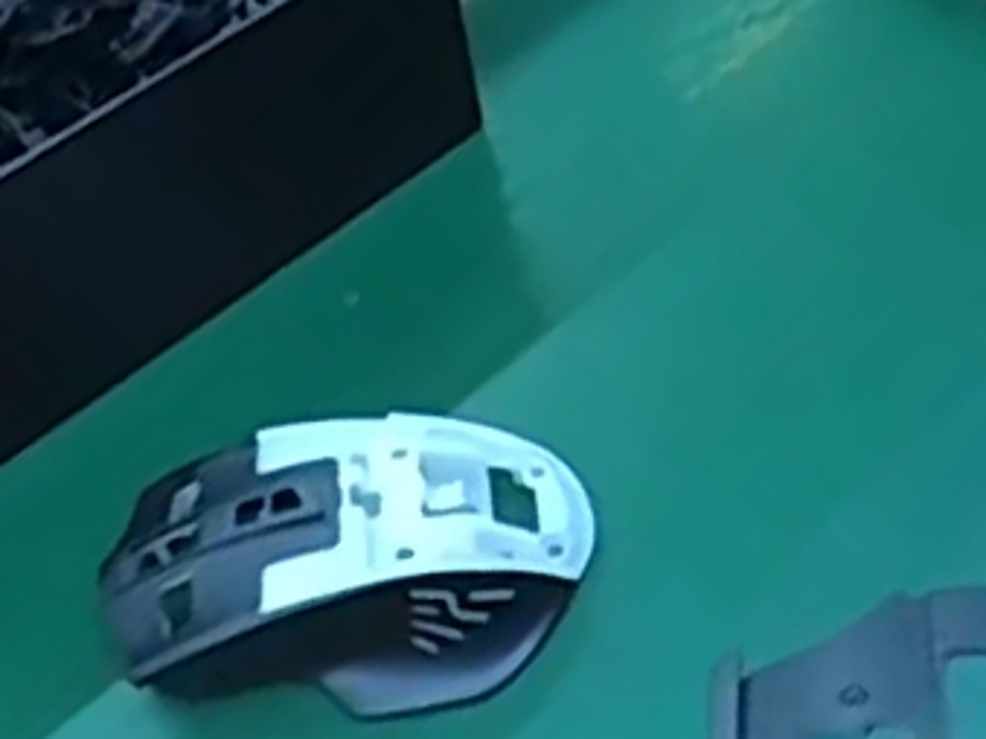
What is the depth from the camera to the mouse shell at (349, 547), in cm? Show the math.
Opposite edges: (103, 563), (592, 563)
Real size across the view ≈ 11.7 cm
Size in pixels = 592 - 103 = 489 px
Focal length ≈ 1670 px
Depth = focal length · real size / size in pixels = 1670 · 11.7 / 489 = 40.0 cm
